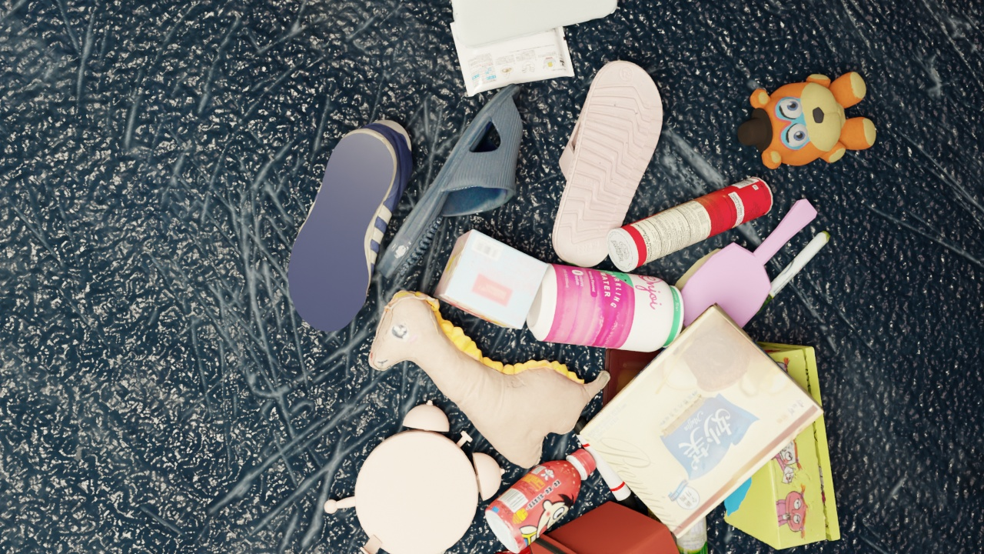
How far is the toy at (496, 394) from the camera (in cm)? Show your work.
Opposite edges: (373, 337), (576, 423)
Actual span across the view ≈ 24.2 cm
Span in pixels = √((576 − 373)² + (423 − 337)²) = 220 px
Focal length ≈ 710 px
Depth = focal length × actual span / span in pixels = 710 × 24.2 / 220 = 78.1 cm
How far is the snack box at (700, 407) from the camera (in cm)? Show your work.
Opposite edges: (629, 490), (767, 356)
Actual span across the view ≈ 20.9 cm
Span in pixels = √((767 − 629)² + (490 − 356)²) = 192 px
Depth = focal length × actual span / span in pixels = 710 × 20.9 / 192 = 77.3 cm
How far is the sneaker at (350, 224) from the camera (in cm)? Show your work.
Opposite edges: (384, 119), (310, 326)
Actual span across the view ≈ 24.1 cm
Span in pixels = √((384 − 310)² + (326 − 119)²) = 220 px
Depth = focal length × actual span / span in pixels = 710 × 24.1 / 220 = 77.8 cm
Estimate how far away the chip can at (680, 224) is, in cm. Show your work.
Opposite edges: (608, 254), (772, 193)
Actual span across the view ≈ 20.9 cm
Span in pixels = √((772 − 608)² + (254 − 193)²) = 175 px
Depth = focal length × actual span / span in pixels = 710 × 20.9 / 175 = 84.8 cm
